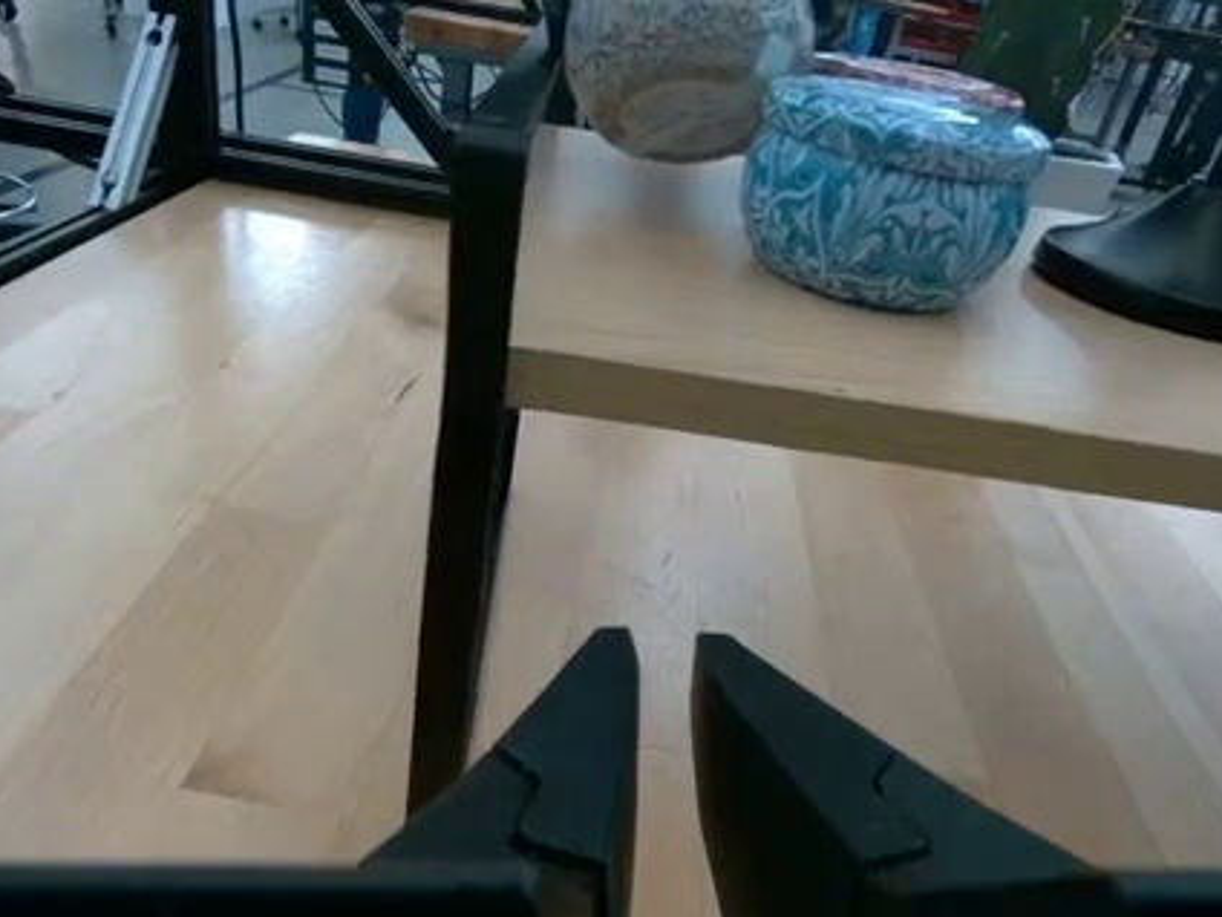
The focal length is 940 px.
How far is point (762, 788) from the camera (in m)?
0.078
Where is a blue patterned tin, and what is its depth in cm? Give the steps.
Pixel: (892, 171)
Opposite edges: (746, 161), (1020, 230)
Size in pixels = √((1020 - 746)² + (230 - 161)²) = 283 px
Actual size ≈ 5.9 cm
Depth = focal length · actual size / size in pixels = 940 · 5.9 / 283 = 19.6 cm
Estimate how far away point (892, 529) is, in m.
0.408
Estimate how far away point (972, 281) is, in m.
0.201
